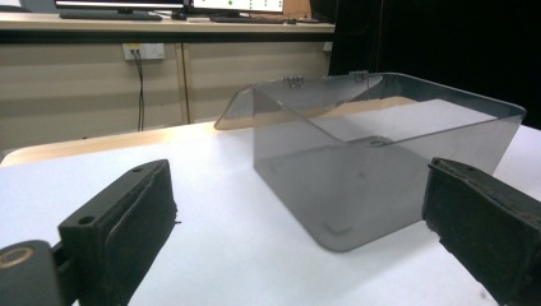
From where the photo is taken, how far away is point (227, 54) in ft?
4.803

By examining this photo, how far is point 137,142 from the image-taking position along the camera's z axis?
417mm

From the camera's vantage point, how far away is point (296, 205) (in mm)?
252

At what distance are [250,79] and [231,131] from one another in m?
1.249

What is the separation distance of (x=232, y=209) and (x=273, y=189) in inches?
1.92

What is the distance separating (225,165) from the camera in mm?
330

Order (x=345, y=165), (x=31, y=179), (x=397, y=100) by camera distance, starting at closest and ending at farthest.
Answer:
(x=345, y=165)
(x=31, y=179)
(x=397, y=100)

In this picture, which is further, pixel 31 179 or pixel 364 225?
pixel 31 179

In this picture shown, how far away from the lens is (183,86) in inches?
56.13

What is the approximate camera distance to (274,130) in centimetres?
25.9

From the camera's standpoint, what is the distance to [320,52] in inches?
68.20

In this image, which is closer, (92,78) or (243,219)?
(243,219)

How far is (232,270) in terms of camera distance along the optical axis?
20.1cm

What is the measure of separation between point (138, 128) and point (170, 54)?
15.83 inches

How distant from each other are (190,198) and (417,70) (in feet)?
4.289

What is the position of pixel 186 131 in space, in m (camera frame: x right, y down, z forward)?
(-0.138, -0.034, 0.461)

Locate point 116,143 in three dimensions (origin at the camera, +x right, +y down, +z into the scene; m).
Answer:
(-0.228, -0.014, 0.410)

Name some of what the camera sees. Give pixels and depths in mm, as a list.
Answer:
- socket [144, 49]: 1230 mm
- beige panelled wall [96, 96]: 1238 mm
